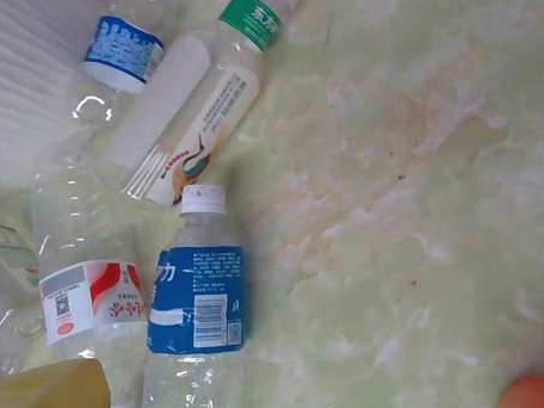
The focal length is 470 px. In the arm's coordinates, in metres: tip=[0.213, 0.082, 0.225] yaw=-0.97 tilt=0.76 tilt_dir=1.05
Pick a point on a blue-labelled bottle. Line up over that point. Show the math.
Blue-labelled bottle: at (196, 315)
Spot straight below the gripper: (471, 327)
Error right in the picture ≈ -0.157 m
Error up in the picture ≈ 0.011 m
Picture right, in the arm's axes = (cos(yaw), sin(yaw)) = (cos(-0.97), sin(-0.97)) = (0.565, -0.825)
Picture up, in the arm's axes = (-sin(yaw), cos(yaw)) = (0.825, 0.565)
Move = error right * picture right + error up * picture up = -0.157 * (0.565, -0.825) + 0.011 * (0.825, 0.565) = (-0.080, 0.136) m
Goal = tip + move = (0.213, 0.082) + (-0.080, 0.136) = (0.133, 0.218) m
Distance to move = sqrt((-0.080)^2 + 0.136^2) = 0.158 m
Lined up before moving (within 0.02 m)? 0.158 >= 0.02, so no
